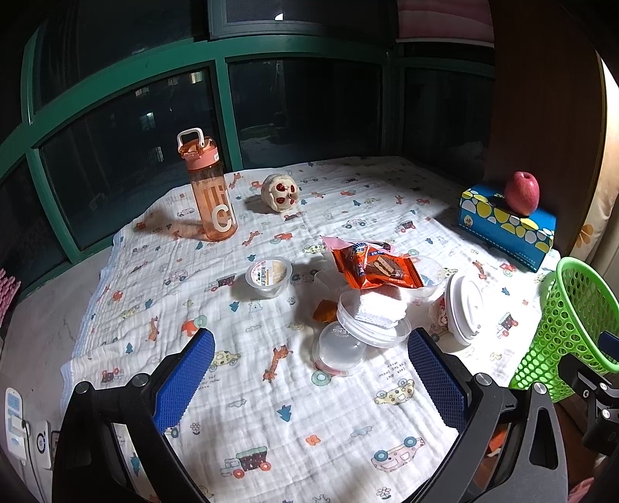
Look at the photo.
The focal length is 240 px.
Query: Work out which of pixel (264, 400) and pixel (157, 119) is closer to the camera.
Result: pixel (264, 400)
Query: What is the depth value of pixel (458, 336) (millimetres)?
Result: 223
Query: Where along the depth axis is pixel (229, 153), counting from the camera (millimetres)?
Result: 598
Query: Does pixel (183, 115) or pixel (226, 389) sit farther from the camera?
Result: pixel (183, 115)
Query: How far away does pixel (134, 249) sit from the point where this was shot (millimetres)?
Result: 488
